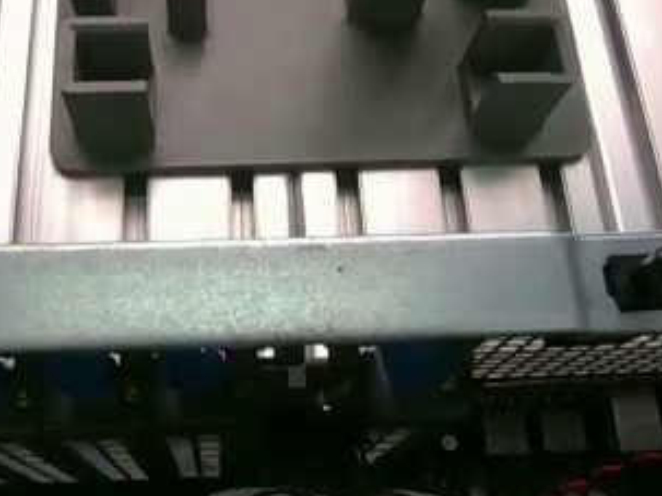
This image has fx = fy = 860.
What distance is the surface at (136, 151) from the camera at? Approximately 0.316 metres.
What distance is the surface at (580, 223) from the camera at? Approximately 0.331 metres.
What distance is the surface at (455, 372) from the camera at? Approximately 0.171 metres.
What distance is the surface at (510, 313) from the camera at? Approximately 0.135 metres.
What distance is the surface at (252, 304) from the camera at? Approximately 0.130 metres.
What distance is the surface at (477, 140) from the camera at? Approximately 0.336 metres.
